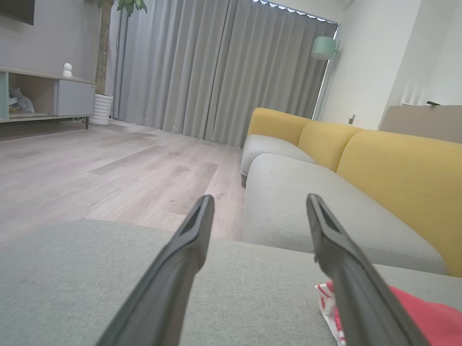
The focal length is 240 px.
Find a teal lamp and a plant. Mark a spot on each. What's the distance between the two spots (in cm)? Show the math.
Teal lamp: at (326, 51), depth: about 287.3 cm
Plant: at (103, 53), depth: about 263.0 cm
Gap in the image plane: about 261.7 cm
Depth gap = 287.3 - 263.0 = 24.3 cm
Straight-line distance = sqrt(gap in the image plane^2 + depth gap^2) = sqrt(261.7^2 + 24.3^2) = 262.8 cm
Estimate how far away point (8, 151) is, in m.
1.450
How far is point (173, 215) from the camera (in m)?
1.205
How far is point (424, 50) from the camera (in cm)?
166.5
